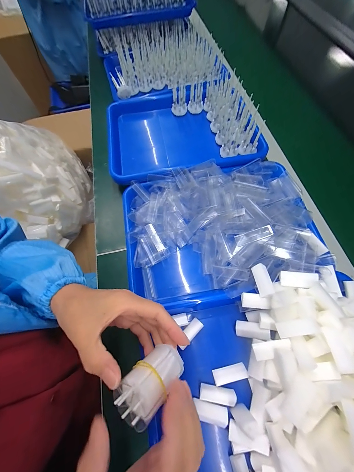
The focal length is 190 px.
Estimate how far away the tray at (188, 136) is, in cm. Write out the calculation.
Opposite edges: (108, 165), (265, 140)
Physical size ≈ 36.8 cm
Apparent size = sqrt((265 - 108)^2 + (165 - 140)^2) = 159 px
Distance = focal length * physical size / apparent size = 190 * 36.8 / 159 = 44.0 cm
